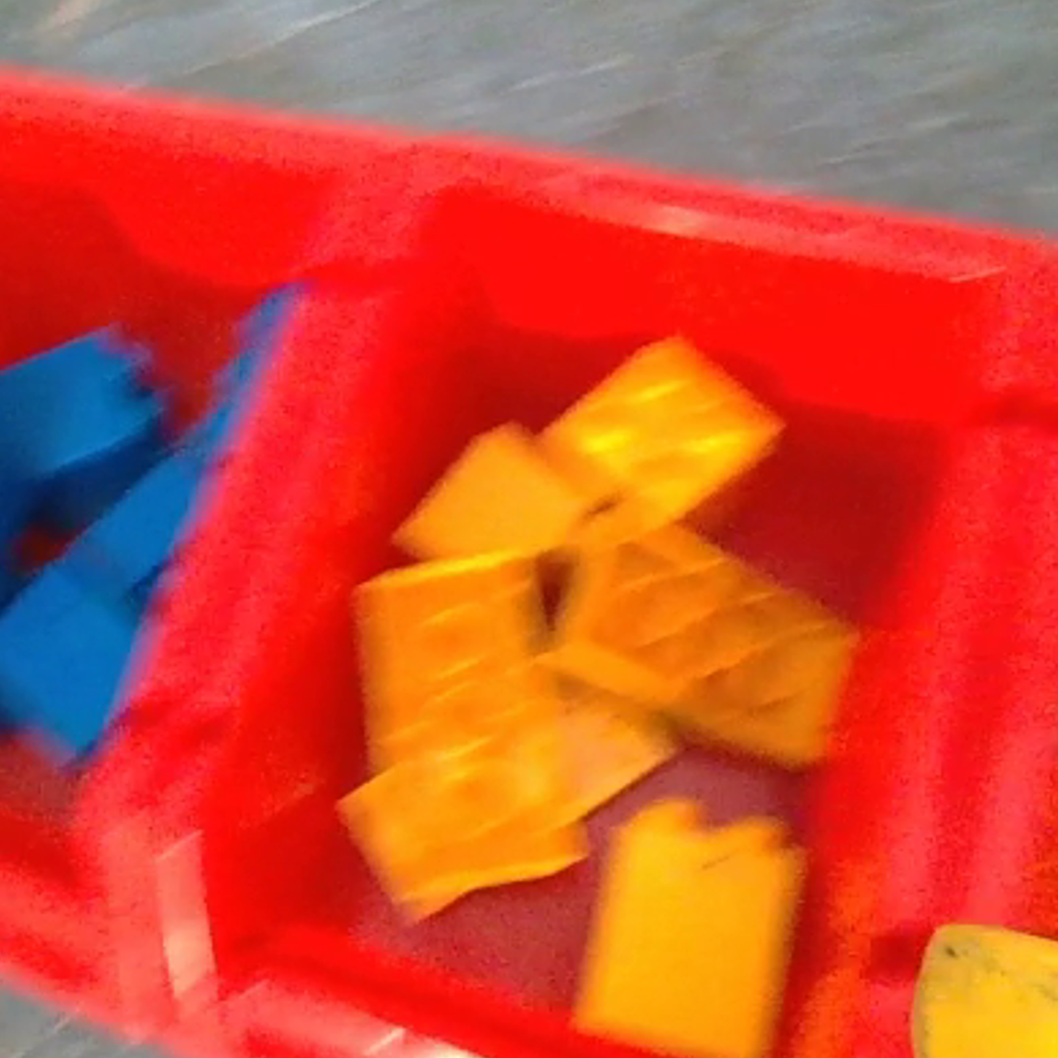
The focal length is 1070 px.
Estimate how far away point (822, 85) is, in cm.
29.2
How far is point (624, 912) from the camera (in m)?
0.198
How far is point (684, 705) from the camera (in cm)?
21.5
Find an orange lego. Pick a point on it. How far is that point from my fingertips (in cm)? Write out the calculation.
Where the fingertips would meet: at (450, 978), depth ~ 9.3 cm
Orange lego: at (667, 431), depth ~ 21.9 cm
Ahead = object depth - fingertip depth = 21.9 - 9.3 = 12.6 cm
Right of the fingertips ~ 4.5 cm
Down from the fingertips ~ -6.6 cm
Total distance = sqrt(ahead**2 + right**2 + down**2) = sqrt(12.6**2 + 4.5**2 + (-6.6)**2) = 14.9 cm
